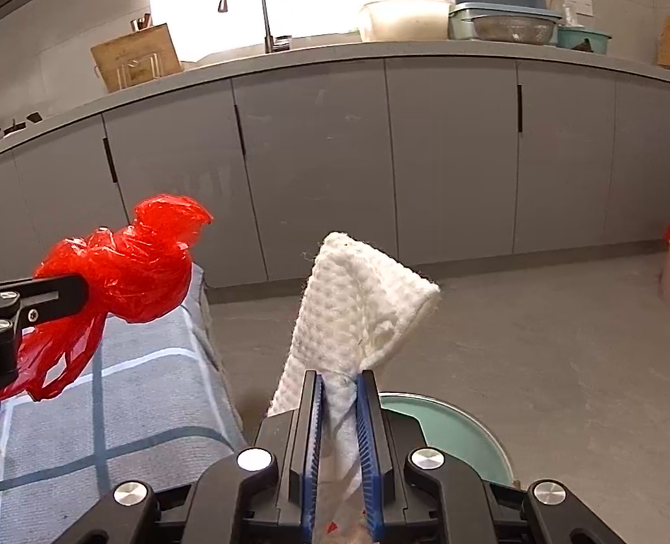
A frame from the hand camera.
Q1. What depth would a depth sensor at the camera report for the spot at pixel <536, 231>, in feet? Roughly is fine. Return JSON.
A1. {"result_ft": 4}

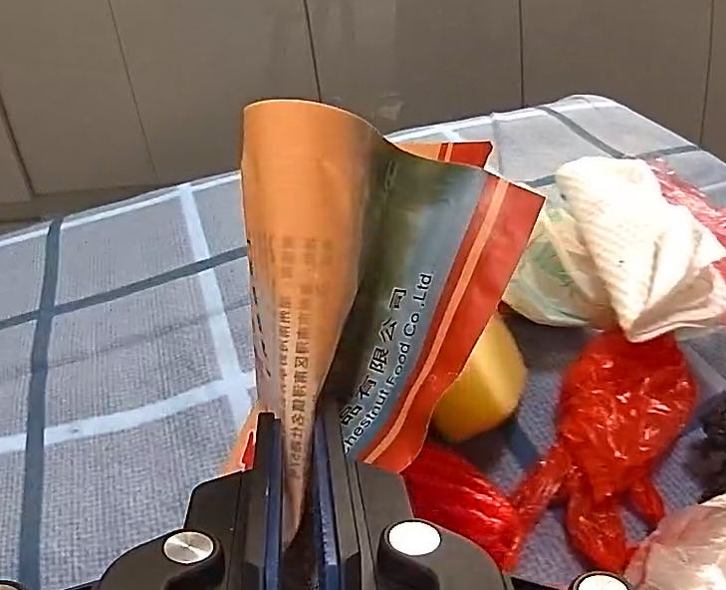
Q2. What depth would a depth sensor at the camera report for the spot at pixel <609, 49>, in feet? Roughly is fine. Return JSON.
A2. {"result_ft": 4}

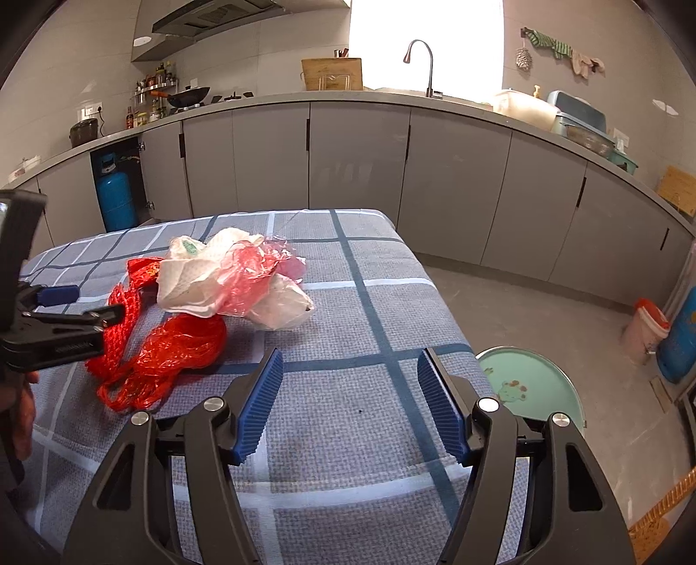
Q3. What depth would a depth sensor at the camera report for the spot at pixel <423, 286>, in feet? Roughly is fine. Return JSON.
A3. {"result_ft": 1}

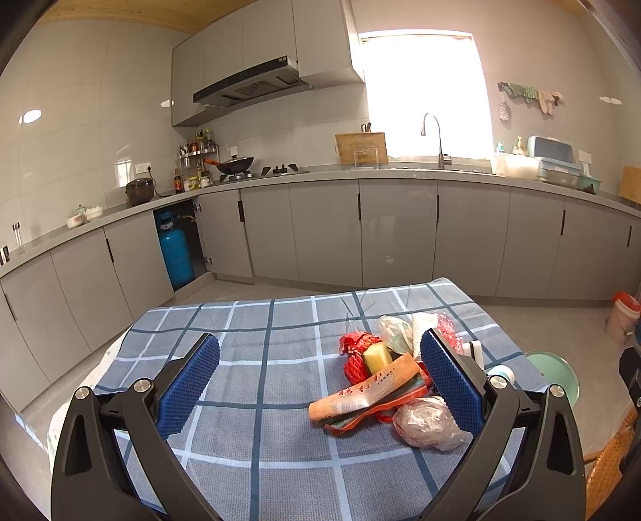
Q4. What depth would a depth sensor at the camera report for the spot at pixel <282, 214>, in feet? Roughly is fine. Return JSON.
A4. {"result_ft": 5}

